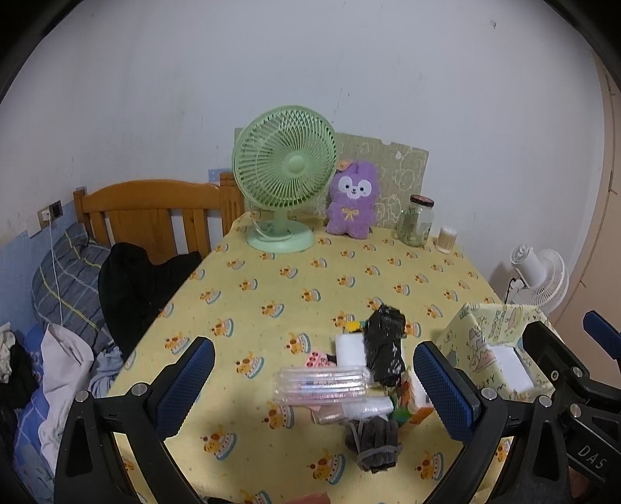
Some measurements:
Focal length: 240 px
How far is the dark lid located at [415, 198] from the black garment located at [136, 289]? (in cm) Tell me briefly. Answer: I get 90.3 cm.
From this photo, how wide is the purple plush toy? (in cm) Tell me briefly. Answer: Somewhere near 12.3 cm.
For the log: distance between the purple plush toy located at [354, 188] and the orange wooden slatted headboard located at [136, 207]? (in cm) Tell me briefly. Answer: Looks like 81.3 cm.
